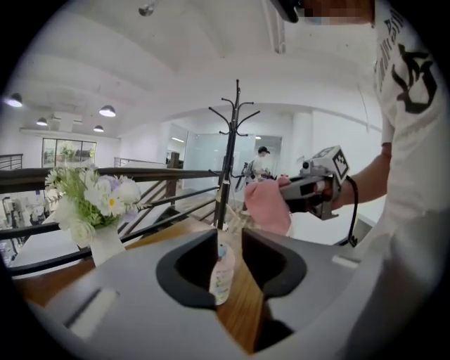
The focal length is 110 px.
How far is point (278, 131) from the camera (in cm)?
301.1
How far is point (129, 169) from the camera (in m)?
0.429
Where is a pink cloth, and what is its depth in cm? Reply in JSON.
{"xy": [266, 205], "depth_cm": 18.1}
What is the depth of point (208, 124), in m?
3.814
